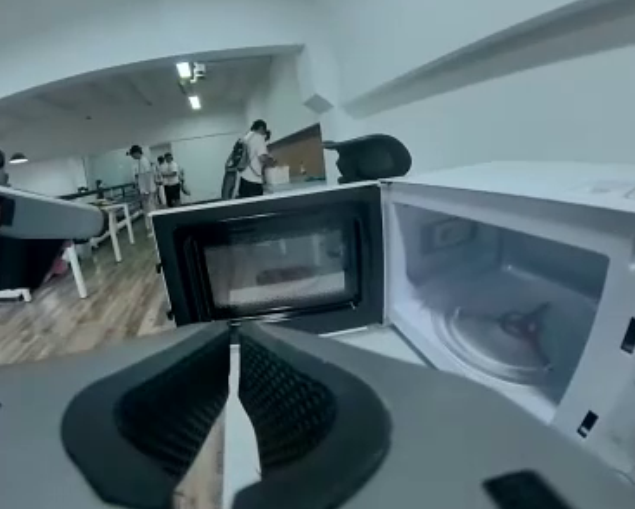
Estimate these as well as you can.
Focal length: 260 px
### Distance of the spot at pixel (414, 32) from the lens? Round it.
127 centimeters from the camera.

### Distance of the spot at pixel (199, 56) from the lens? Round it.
The spot at pixel (199, 56) sits about 187 centimeters away.

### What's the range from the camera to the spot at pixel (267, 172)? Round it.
That's 311 centimeters.

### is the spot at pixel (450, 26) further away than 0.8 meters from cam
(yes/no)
Yes.

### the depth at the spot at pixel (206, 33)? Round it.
173 centimeters or so.

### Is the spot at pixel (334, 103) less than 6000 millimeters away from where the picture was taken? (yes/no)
Yes.

